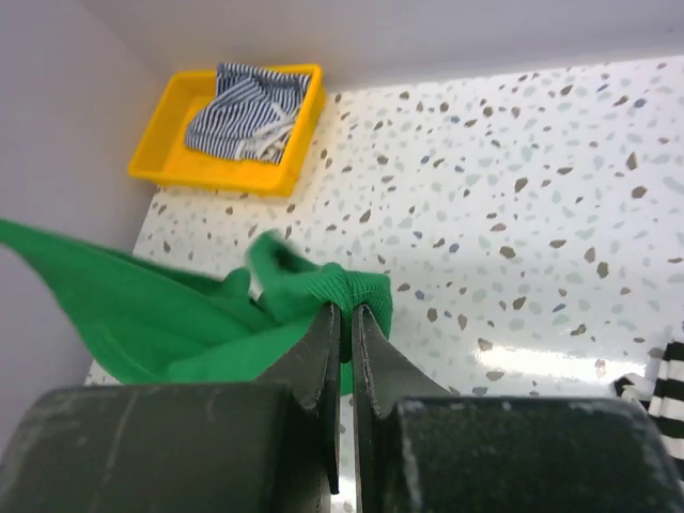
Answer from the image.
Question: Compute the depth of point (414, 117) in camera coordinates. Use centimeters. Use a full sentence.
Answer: The camera sees point (414, 117) at a depth of 69.0 cm.

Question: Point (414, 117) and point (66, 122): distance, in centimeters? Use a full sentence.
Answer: Going straight from point (414, 117) to point (66, 122) covers 60.7 cm.

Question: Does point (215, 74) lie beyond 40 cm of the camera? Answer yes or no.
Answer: yes

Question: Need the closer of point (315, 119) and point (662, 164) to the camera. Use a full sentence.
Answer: Of point (315, 119) and point (662, 164), the shallower in depth is point (662, 164).

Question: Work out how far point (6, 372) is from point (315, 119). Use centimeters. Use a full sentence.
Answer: The actual distance between point (6, 372) and point (315, 119) is close to 66.3 cm.

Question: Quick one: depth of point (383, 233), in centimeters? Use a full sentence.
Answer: In camera coordinates, point (383, 233) has a depth of 63.6 cm.

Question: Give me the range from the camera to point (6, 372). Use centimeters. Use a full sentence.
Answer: The distance from the camera to point (6, 372) is 67.3 cm.

